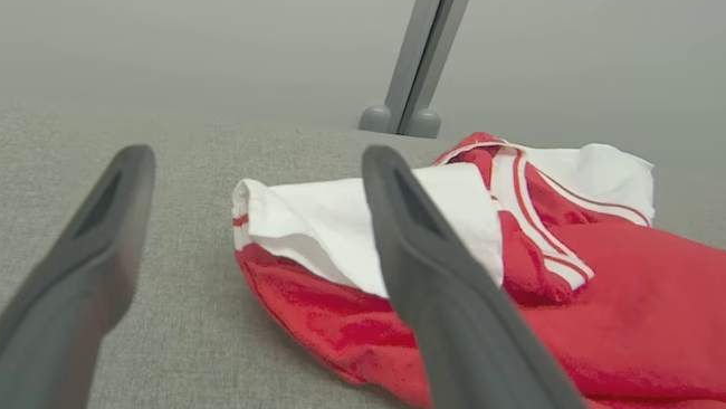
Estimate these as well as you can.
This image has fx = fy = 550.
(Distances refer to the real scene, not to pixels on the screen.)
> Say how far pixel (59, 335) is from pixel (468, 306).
5.2cm
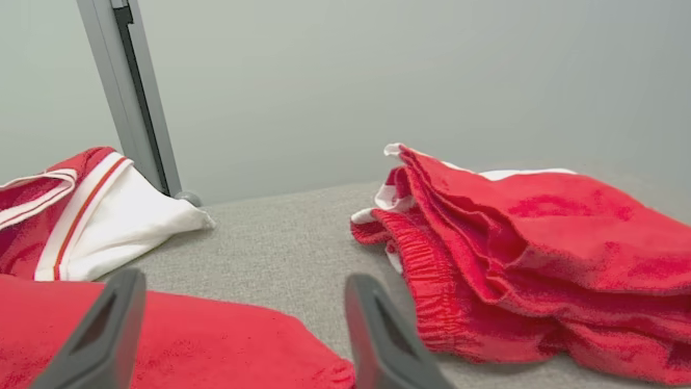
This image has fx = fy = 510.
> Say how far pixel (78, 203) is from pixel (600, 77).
63.6cm
